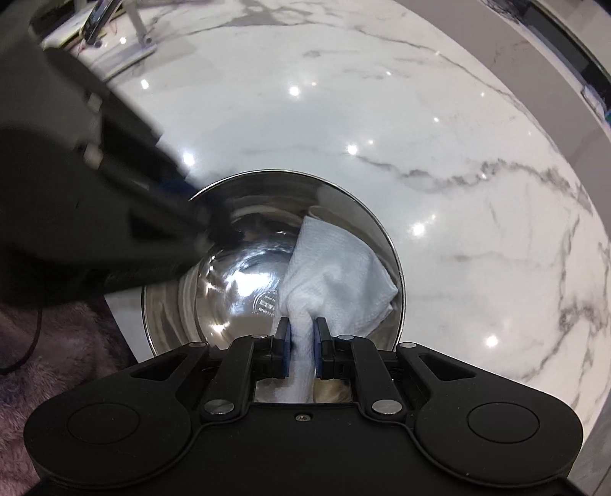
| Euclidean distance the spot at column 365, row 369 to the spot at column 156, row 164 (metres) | 0.127 |
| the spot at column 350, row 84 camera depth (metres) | 0.269 |
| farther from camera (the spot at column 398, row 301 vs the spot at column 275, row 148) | spot at column 275, row 148 |
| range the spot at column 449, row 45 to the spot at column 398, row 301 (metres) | 0.461 |
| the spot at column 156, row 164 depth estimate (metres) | 0.122 |
